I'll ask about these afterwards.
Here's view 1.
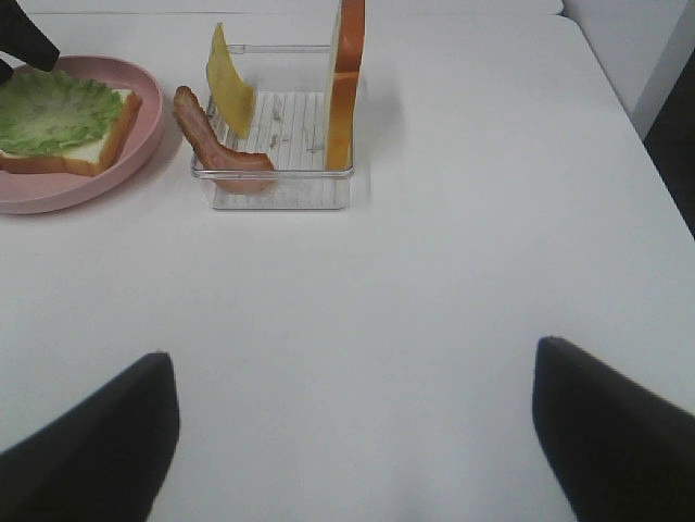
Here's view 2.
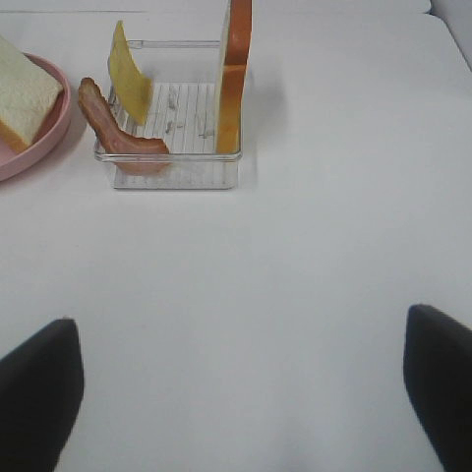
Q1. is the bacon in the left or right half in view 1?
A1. left

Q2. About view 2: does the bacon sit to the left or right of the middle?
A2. left

